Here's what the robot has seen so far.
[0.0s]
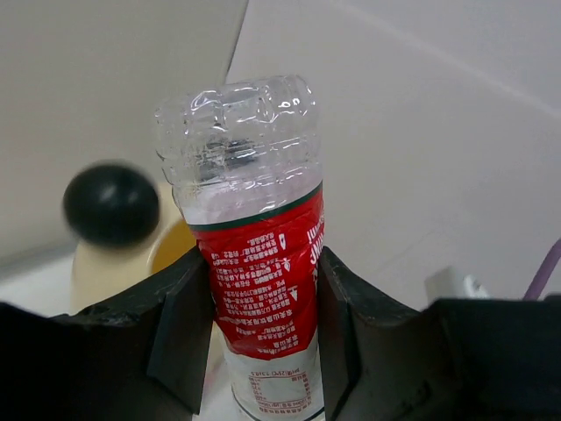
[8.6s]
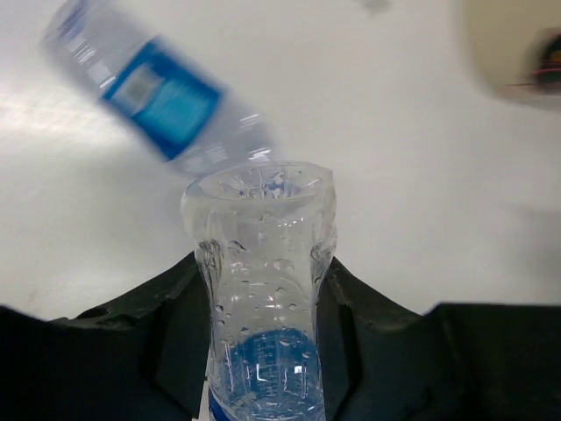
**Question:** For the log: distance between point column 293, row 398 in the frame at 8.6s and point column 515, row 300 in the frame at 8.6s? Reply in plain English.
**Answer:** Estimated: 20.0in.

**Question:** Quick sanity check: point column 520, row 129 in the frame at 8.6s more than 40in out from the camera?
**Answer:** No.

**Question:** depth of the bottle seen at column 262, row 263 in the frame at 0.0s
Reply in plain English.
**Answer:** 4.3in, roughly.

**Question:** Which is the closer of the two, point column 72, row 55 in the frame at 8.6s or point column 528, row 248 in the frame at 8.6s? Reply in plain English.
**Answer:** Point column 72, row 55 in the frame at 8.6s is the nearer one.

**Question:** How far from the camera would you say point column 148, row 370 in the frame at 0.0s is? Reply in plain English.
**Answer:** Its depth is about 2.7in.

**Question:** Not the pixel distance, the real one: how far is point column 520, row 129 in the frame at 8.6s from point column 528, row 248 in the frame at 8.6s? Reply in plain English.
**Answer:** I get 6.8in.

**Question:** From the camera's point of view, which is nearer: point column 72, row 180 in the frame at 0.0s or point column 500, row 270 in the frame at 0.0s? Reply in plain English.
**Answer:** It's point column 72, row 180 in the frame at 0.0s.

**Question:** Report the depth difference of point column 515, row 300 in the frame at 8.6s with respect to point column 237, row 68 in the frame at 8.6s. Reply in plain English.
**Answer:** 8.2in behind.

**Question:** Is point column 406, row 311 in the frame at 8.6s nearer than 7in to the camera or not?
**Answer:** Yes.

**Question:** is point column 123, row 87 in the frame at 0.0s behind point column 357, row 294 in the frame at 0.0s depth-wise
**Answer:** Yes.

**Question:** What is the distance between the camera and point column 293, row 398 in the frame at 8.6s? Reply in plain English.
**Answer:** Point column 293, row 398 in the frame at 8.6s sits about 4.8in away.

